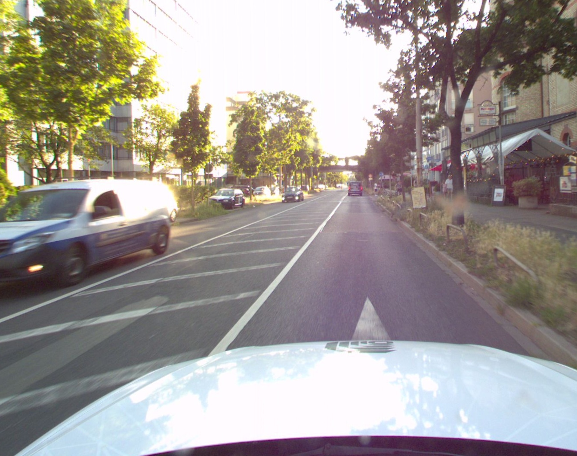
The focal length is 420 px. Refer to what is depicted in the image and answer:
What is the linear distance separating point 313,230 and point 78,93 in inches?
338

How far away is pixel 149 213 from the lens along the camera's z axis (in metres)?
9.98

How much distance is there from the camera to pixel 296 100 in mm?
50711

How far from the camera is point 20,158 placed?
143 ft

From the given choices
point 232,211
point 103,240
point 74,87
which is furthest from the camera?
point 232,211

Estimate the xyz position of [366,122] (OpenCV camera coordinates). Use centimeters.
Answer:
(471, -622, 2403)

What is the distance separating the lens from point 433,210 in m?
15.5

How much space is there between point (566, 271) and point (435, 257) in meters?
3.16

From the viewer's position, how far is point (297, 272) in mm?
7469

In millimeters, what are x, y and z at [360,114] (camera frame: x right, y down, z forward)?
(4404, -6726, 24116)

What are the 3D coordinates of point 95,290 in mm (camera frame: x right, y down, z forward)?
(-2837, 887, 7013)

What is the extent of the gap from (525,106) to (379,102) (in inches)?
422

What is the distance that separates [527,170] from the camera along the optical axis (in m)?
25.7

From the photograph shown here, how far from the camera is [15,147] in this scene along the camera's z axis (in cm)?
3497

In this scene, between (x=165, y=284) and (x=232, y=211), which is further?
(x=232, y=211)

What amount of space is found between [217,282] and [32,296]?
2.60 meters

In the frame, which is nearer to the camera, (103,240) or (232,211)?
(103,240)

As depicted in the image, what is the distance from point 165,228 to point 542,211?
12750mm

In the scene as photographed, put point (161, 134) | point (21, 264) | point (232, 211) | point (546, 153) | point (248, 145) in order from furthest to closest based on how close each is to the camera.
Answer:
point (161, 134) > point (248, 145) > point (232, 211) > point (546, 153) > point (21, 264)

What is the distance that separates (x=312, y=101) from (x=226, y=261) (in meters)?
46.7

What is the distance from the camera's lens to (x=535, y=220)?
37.8ft

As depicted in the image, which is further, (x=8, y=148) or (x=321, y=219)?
(x=8, y=148)

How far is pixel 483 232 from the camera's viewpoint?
873 cm
